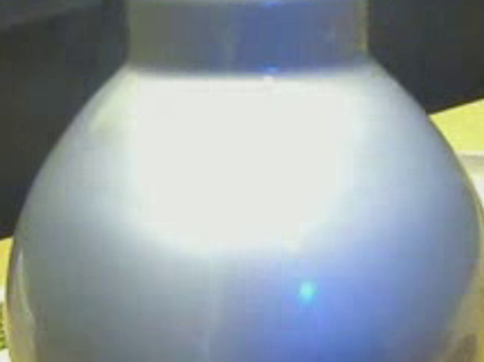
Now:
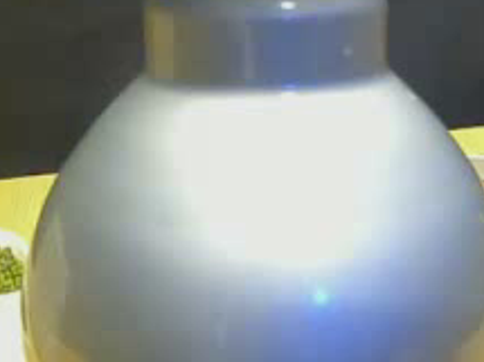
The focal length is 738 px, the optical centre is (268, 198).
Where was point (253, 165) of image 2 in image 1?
moved
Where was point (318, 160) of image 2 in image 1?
moved
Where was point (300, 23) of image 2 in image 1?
moved
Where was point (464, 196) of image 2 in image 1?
moved
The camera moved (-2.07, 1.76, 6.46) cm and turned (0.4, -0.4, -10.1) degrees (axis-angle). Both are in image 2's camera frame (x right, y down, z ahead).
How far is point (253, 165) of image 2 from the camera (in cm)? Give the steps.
Match in image 1: it moved, so can't triangulate
Depth: about 8.0 cm
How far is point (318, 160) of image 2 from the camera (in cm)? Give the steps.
Match in image 1: it moved, so can't triangulate
Depth: about 8.0 cm
